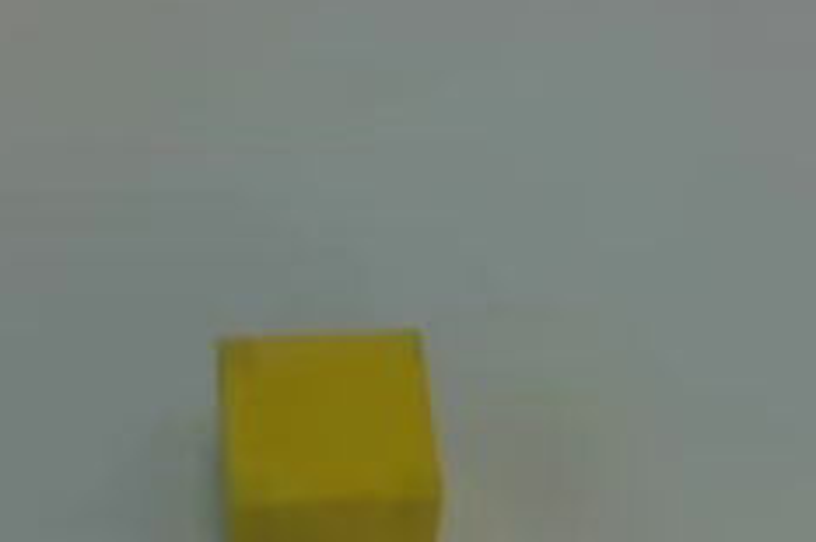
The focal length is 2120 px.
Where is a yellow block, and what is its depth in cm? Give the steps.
Location: (330, 477)
Edges: (223, 478), (436, 470)
Span in the image = sqrt((436 - 223)**2 + (478 - 470)**2) = 213 px
Physical span ~ 3.9 cm
Distance from the camera = focal length * physical span / span in the image = 2120 * 3.9 / 213 = 38.8 cm
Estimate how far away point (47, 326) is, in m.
0.451
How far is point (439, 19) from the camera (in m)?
0.519
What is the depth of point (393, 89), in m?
0.503
